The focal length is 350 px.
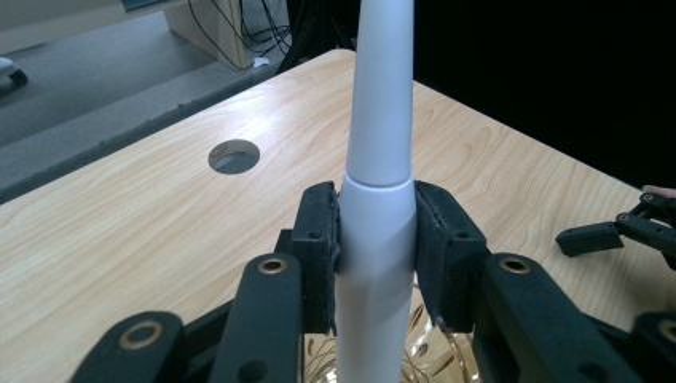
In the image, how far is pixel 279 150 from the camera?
34.6 cm

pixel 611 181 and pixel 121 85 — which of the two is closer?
pixel 611 181

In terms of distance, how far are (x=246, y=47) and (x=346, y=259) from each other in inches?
64.55

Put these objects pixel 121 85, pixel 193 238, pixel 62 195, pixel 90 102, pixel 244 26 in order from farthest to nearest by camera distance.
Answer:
pixel 244 26
pixel 121 85
pixel 90 102
pixel 62 195
pixel 193 238

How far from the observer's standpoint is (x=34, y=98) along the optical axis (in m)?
1.354

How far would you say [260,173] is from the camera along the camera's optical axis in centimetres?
32.5

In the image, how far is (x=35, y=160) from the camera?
1146 mm

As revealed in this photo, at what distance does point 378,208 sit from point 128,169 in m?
0.310

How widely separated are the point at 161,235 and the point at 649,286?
0.384 m

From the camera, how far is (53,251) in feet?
0.856

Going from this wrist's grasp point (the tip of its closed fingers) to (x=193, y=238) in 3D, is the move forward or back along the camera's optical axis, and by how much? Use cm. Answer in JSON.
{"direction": "forward", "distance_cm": 16.1}

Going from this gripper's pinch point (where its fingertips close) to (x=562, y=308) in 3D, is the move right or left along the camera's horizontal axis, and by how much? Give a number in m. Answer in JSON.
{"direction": "right", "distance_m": 0.028}

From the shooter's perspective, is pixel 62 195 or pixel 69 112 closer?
pixel 62 195

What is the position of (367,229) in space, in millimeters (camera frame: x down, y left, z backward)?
(10, -8, -91)

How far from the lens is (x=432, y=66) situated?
1218 millimetres

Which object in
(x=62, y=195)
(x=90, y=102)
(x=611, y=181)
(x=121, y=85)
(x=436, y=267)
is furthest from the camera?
(x=121, y=85)

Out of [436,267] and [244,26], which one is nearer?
[436,267]

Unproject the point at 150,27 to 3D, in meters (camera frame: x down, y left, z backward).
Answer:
(-0.849, 0.973, -1.780)

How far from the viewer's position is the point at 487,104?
3.782 ft

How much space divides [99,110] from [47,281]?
1.348 meters

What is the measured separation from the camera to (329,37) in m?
1.306

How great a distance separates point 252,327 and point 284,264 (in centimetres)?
1.8

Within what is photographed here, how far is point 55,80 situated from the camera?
1438 mm

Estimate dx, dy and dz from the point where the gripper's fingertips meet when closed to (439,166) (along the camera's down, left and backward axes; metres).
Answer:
(-0.032, -0.090, -0.229)

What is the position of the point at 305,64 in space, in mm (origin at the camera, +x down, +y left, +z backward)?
(-168, 44, -457)

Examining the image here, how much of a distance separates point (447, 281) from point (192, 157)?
311 mm

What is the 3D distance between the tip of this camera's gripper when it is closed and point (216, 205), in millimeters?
218
